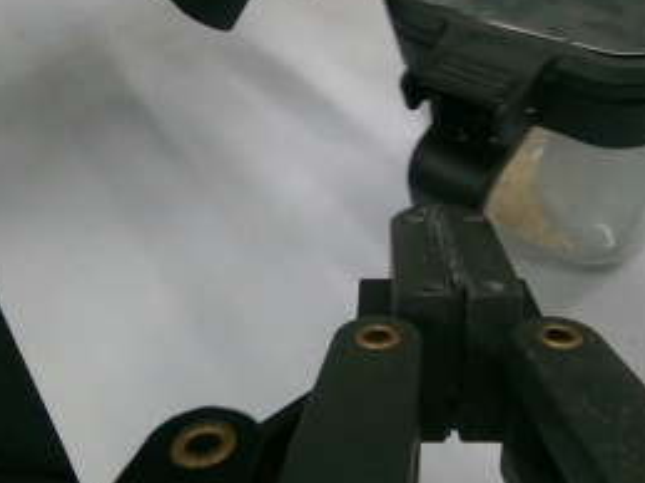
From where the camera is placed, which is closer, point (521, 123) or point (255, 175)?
point (521, 123)

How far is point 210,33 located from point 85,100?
7.1 cm

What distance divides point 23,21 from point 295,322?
0.911ft

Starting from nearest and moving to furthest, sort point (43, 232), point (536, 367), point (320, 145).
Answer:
point (536, 367) → point (320, 145) → point (43, 232)

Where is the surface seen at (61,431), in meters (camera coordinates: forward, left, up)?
(0.202, 0.089, -0.066)

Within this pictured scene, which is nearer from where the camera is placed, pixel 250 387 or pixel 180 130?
pixel 250 387

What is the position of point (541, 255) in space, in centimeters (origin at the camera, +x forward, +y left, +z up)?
(16.8, -7.1, -0.5)

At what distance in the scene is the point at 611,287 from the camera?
156mm

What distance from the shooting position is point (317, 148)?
0.222 m

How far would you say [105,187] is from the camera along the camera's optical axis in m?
0.253

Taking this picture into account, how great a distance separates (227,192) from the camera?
22.7cm

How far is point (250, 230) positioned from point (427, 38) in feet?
0.393

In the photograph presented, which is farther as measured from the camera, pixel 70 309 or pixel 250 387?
pixel 70 309

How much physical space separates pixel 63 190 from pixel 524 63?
0.225 metres

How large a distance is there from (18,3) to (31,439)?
25.8 cm

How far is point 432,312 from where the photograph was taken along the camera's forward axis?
7.4 centimetres

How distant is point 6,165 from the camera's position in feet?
0.931

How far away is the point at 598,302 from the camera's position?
0.508 ft

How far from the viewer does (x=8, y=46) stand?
335mm

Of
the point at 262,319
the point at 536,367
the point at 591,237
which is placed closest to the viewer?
the point at 536,367

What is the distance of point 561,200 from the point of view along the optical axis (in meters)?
0.173

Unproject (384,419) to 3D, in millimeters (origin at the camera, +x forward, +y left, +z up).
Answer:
(55, -6, -18)

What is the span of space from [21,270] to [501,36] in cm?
22.3
